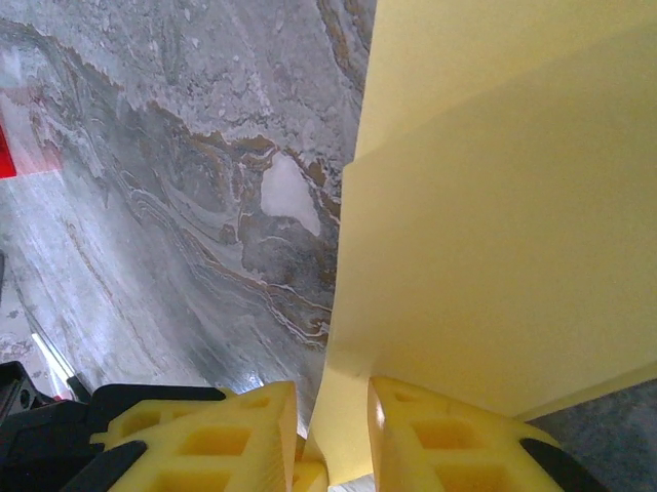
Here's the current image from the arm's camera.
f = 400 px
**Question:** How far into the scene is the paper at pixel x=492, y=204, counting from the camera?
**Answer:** 6.4 cm

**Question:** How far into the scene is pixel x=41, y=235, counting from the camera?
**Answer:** 32.0 cm

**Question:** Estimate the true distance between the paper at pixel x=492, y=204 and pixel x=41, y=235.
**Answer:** 36.4 cm

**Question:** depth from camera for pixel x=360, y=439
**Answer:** 10.6 cm

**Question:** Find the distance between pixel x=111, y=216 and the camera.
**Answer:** 19.1 cm

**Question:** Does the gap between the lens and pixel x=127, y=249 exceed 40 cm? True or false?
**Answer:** False

